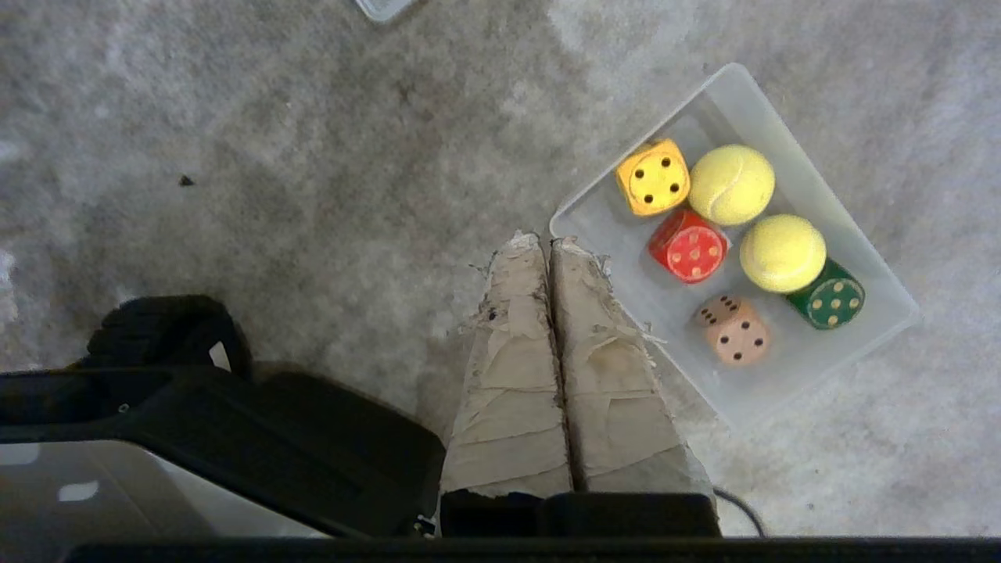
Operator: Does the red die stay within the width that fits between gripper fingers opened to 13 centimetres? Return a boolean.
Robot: True
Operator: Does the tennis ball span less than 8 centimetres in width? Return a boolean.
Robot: True
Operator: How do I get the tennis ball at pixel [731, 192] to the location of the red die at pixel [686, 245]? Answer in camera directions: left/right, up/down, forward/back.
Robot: Left by 2.7 centimetres, down by 3.8 centimetres, forward by 2.2 centimetres
